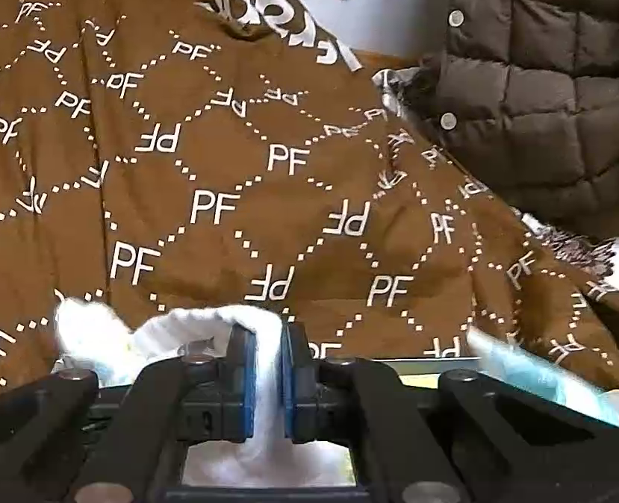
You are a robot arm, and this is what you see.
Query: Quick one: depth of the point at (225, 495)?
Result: The camera is 0.064 meters from the point at (225, 495).
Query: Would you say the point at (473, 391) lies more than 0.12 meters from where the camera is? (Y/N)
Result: N
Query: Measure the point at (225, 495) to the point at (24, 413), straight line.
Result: ~0.039 meters
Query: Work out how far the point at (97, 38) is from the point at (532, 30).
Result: That's roughly 0.504 meters.
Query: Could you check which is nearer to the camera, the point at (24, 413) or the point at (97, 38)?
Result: The point at (24, 413) is the nearer one.
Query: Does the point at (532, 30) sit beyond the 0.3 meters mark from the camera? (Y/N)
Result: Y
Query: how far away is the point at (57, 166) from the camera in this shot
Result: Close to 0.386 meters.
